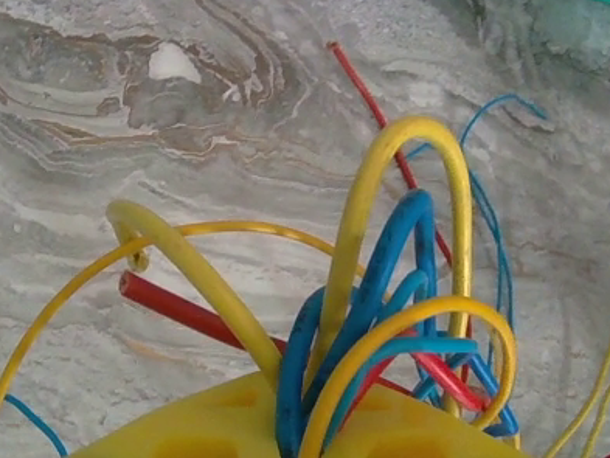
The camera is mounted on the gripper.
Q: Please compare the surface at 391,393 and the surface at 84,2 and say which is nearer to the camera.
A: the surface at 391,393
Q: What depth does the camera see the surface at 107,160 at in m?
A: 0.218 m
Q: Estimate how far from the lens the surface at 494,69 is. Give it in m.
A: 0.340 m
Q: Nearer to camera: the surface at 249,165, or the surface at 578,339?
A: the surface at 249,165
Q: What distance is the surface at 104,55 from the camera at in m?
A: 0.228 m
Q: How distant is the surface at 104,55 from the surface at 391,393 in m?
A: 0.191 m
